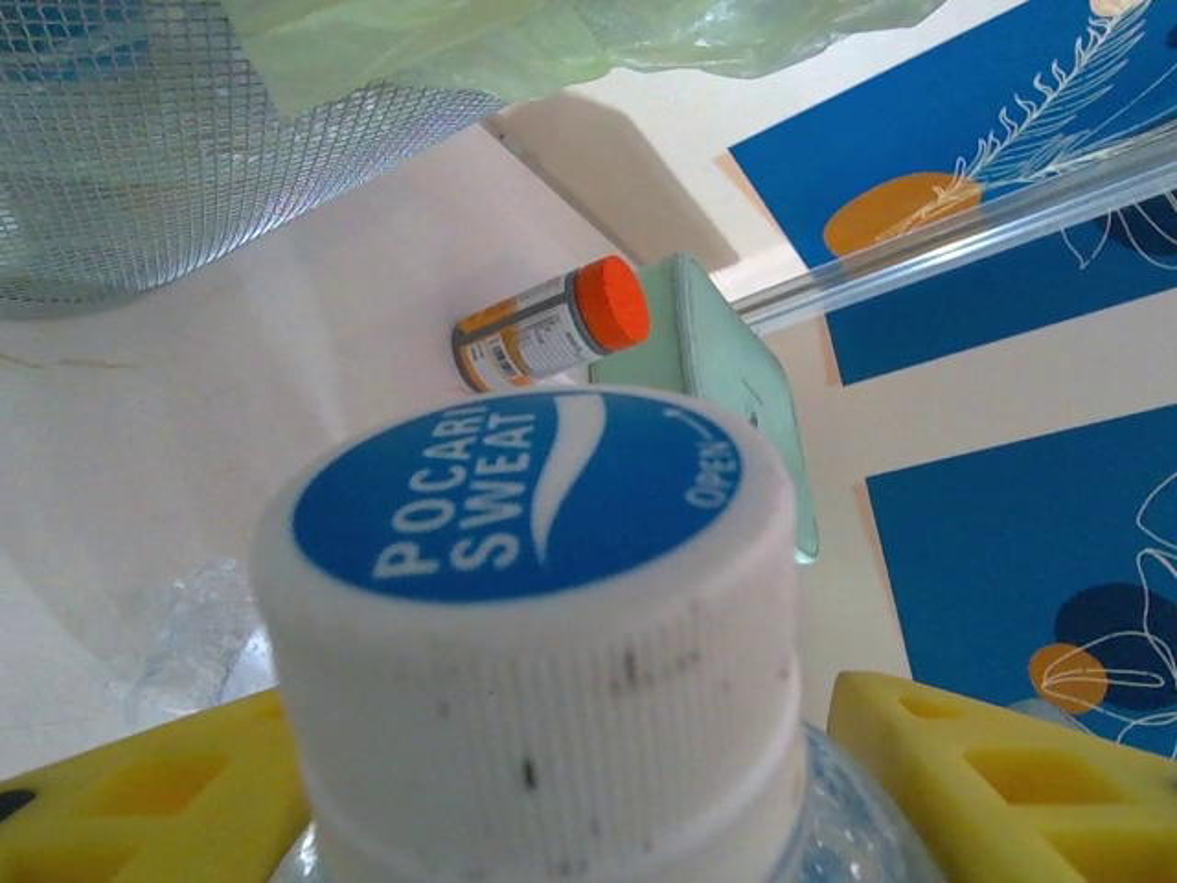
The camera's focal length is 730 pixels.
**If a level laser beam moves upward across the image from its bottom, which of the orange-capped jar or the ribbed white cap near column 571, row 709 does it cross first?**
The ribbed white cap.

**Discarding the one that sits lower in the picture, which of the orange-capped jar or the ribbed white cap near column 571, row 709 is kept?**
The orange-capped jar.

